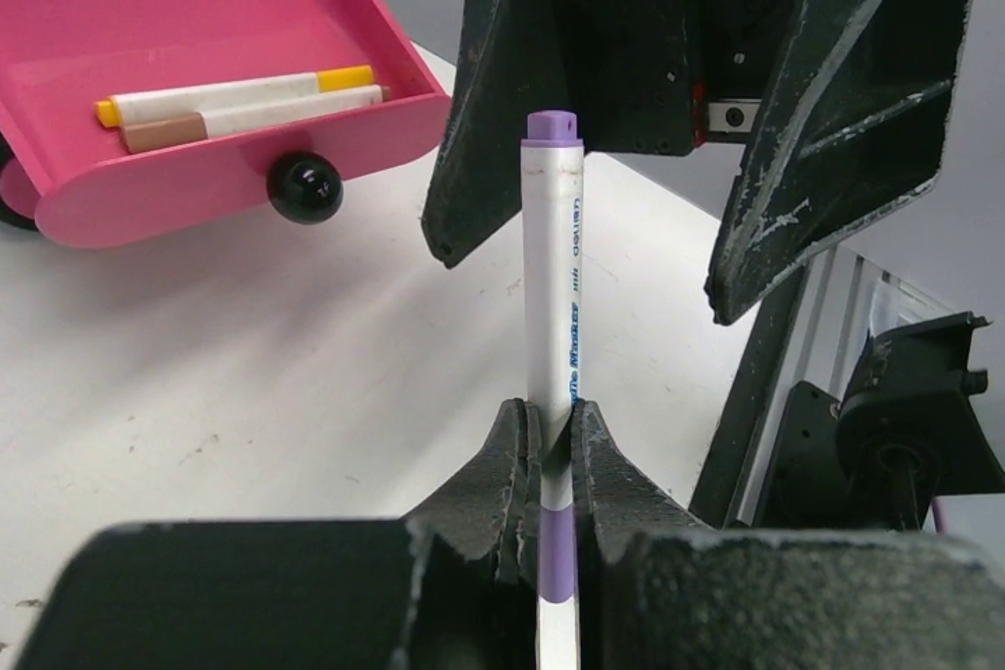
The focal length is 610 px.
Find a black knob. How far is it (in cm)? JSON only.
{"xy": [304, 189], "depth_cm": 24.5}
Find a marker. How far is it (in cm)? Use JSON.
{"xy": [152, 105], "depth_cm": 24.6}
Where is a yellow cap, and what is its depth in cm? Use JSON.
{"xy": [346, 77], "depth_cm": 29.9}
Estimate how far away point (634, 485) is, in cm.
9.1
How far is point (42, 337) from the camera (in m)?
0.30
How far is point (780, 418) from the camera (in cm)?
42.5
